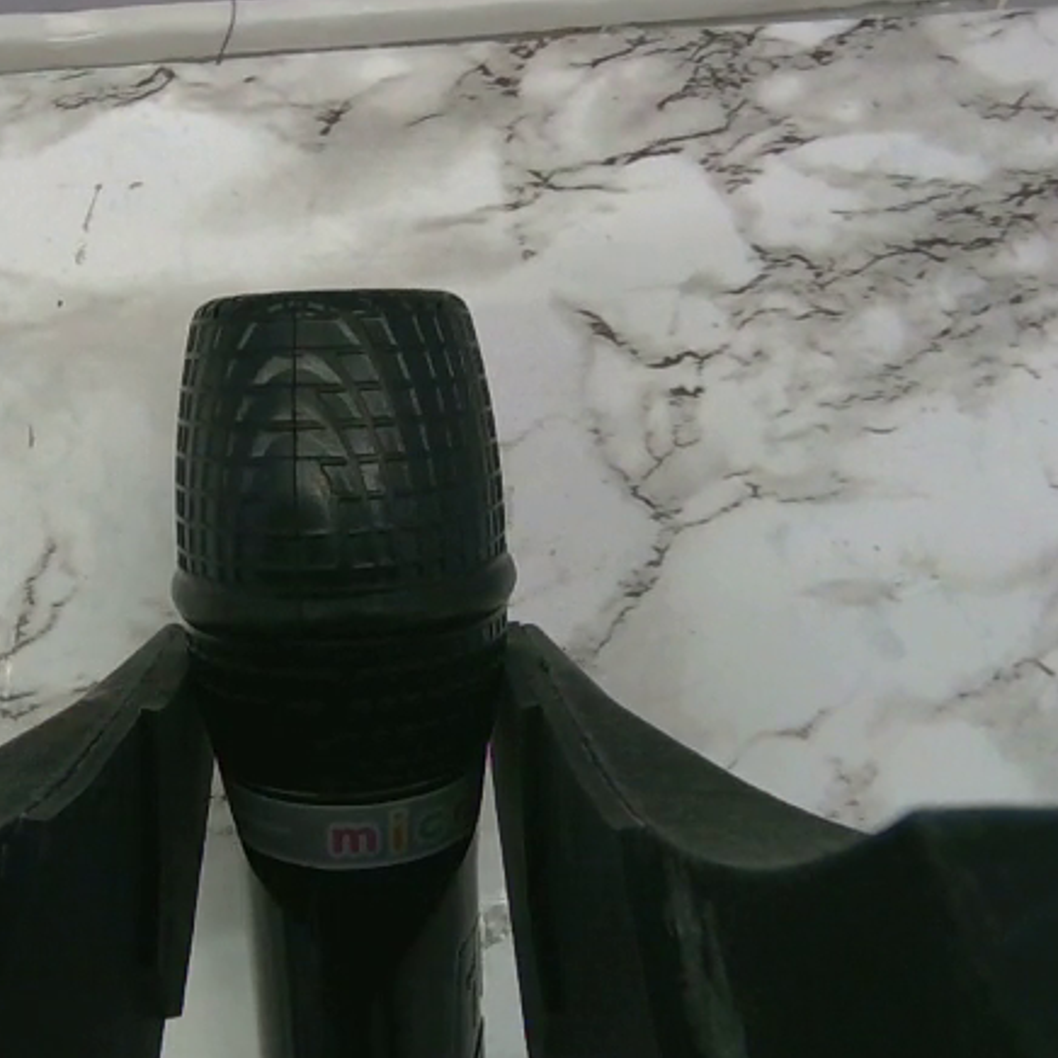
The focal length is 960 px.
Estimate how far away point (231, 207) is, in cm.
17.1
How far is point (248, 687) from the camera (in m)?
0.115
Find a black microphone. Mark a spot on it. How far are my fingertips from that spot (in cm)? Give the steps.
Where the fingertips would meet: at (355, 645), depth ≈ 14.9 cm
Black microphone: at (343, 586), depth ≈ 10.5 cm
Forward = object depth - fingertip depth = 10.5 - 14.9 = -4.4 cm
Right of the fingertips ≈ 0.0 cm
Down from the fingertips ≈ -1.2 cm
Straight-line distance = √(forward² + right² + down²) = √((-4.4)² + 0.0² + (-1.2)²) = 4.6 cm
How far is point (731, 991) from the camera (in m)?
0.054
